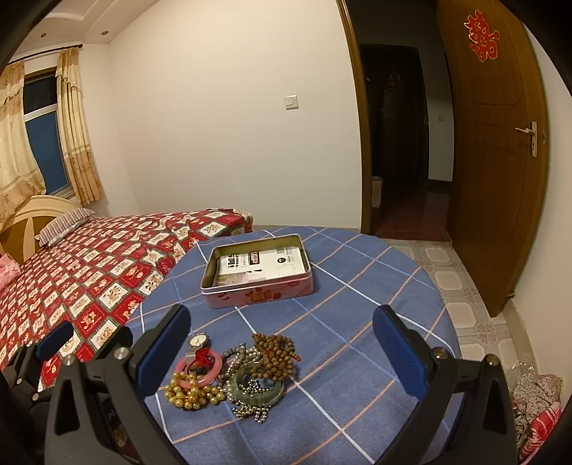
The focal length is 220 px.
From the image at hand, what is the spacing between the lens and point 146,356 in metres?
0.065

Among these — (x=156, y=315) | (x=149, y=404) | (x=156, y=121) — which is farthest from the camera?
(x=156, y=121)

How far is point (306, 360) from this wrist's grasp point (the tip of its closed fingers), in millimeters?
188

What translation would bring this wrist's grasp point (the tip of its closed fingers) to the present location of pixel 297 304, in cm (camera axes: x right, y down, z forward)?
(2.9, 6.8, 23.6)

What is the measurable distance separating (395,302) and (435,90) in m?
3.295

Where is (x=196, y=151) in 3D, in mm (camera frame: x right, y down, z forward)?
(-707, -788, 1652)

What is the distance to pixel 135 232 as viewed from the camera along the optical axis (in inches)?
32.21

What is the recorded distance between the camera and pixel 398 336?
7.9cm

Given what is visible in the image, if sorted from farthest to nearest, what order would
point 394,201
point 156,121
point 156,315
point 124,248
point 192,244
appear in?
point 394,201 > point 156,121 > point 124,248 > point 192,244 > point 156,315

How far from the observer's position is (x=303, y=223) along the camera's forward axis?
1.722 meters

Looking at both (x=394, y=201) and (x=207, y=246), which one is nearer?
(x=207, y=246)

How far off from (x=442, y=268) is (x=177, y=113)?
2397 mm

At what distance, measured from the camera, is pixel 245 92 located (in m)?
1.299

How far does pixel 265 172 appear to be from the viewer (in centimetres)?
158.6

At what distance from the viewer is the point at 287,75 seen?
116.5 cm

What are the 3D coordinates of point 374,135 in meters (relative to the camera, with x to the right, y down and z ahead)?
(1.288, -1.468, 2.508)

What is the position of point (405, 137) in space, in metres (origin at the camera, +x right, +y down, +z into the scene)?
(1.727, -1.455, 2.369)

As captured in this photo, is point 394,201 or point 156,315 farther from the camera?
point 394,201

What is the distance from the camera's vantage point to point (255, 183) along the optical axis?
166.1 centimetres

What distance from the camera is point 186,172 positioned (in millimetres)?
1789

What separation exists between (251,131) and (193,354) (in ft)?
5.074

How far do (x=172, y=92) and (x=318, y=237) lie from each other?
188.7 cm

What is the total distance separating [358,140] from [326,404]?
146.2 centimetres

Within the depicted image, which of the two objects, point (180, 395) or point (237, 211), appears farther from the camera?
point (237, 211)

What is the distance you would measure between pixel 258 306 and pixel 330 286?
135mm

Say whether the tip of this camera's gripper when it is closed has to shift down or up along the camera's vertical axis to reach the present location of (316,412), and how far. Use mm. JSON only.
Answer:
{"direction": "down", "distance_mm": 156}

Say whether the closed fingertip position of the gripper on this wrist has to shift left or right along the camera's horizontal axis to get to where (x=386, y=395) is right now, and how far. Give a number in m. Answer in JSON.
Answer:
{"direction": "right", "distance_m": 0.126}
